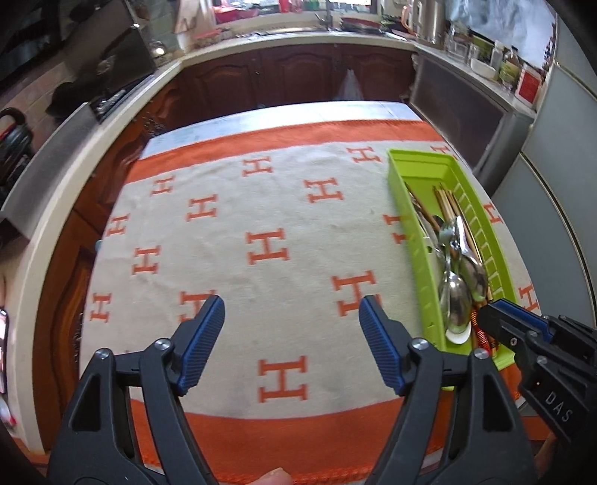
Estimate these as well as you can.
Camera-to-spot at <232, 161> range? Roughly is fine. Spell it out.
Thirty-seven centimetres
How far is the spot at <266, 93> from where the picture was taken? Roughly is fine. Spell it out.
Ninety-one centimetres
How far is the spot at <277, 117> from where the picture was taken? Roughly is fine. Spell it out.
Forty-five centimetres
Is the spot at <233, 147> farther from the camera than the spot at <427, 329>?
Yes
